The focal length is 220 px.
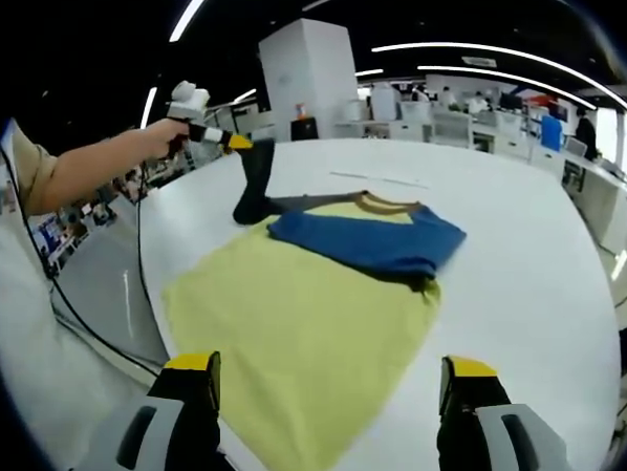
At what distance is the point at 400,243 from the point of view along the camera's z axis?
0.286 meters

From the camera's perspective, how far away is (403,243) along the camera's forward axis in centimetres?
28.4

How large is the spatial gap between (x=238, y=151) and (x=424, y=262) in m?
0.368

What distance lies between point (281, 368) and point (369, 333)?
0.297 ft

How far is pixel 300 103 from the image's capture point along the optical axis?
275.9 cm

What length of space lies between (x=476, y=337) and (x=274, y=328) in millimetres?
209

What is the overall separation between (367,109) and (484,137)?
4.785 feet

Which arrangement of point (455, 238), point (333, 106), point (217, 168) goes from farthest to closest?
point (333, 106)
point (217, 168)
point (455, 238)

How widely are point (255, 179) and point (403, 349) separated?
0.377m

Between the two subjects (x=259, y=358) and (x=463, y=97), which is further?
(x=463, y=97)

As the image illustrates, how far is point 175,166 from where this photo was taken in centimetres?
468.4

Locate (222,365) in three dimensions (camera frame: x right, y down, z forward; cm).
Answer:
(-9.6, 13.2, 18.7)

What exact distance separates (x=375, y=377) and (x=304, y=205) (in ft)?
1.222

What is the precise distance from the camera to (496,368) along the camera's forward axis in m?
0.118

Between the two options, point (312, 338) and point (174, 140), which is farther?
point (174, 140)

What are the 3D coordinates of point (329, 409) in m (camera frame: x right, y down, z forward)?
(0.011, 0.136, 0.136)

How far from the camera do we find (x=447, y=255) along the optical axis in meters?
0.248

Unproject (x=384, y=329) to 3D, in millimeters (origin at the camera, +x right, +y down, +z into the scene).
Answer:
(68, 90, 192)

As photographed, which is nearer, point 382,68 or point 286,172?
point 286,172

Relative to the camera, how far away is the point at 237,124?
5105 millimetres

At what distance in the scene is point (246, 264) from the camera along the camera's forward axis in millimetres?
331

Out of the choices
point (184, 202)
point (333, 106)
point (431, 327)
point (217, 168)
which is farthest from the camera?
point (333, 106)

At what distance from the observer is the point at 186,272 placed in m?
0.353
